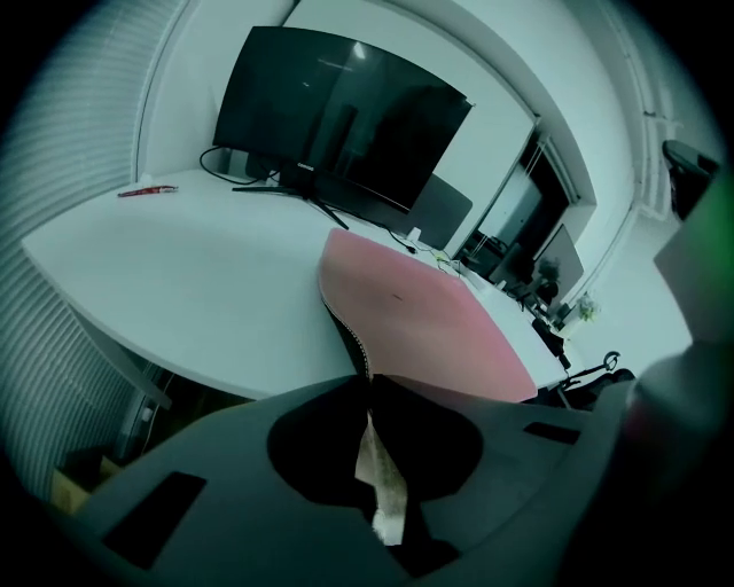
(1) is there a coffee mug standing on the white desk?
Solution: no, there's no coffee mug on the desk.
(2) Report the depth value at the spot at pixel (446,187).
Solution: roughly 53.9cm
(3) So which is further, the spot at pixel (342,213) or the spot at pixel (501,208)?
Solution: the spot at pixel (501,208)
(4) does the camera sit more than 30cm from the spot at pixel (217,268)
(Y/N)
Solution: N
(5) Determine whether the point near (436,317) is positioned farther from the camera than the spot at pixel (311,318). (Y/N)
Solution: Y
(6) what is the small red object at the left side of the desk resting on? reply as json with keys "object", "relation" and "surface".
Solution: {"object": "small red object", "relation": "on", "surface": "white desk"}
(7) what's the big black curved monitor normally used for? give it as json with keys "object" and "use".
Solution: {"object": "curved monitor", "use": "showing what's on a computer"}
